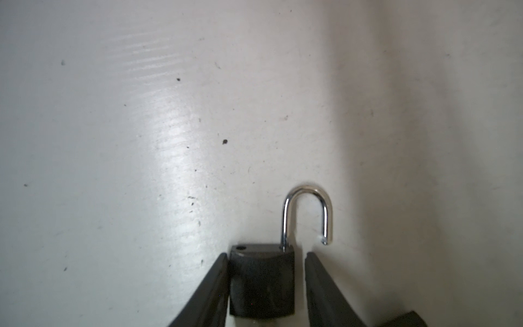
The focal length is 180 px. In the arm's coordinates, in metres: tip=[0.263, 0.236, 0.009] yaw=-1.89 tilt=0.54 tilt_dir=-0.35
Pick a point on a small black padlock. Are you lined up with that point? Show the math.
Small black padlock: pixel (261, 282)
Going straight down, the gripper lands at: (266, 263)
Gap right in the picture ≈ -0.003 m
Gap up in the picture ≈ -0.005 m
Picture right, in the arm's axes = (cos(yaw), sin(yaw)) = (cos(-1.89), sin(-1.89)) = (-0.314, -0.949)
Picture up, in the arm's axes = (-sin(yaw), cos(yaw)) = (0.949, -0.314)
Move = gap right * picture right + gap up * picture up = -0.003 * (-0.314, -0.949) + (-0.005) * (0.949, -0.314) = (-0.004, 0.004) m
Goal = tip + move = (0.263, 0.236) + (-0.004, 0.004) = (0.259, 0.240) m
Distance to move = sqrt((-0.004)^2 + 0.004^2) = 0.006 m
Lined up (within 0.02 m)? 0.006 < 0.02, so yes
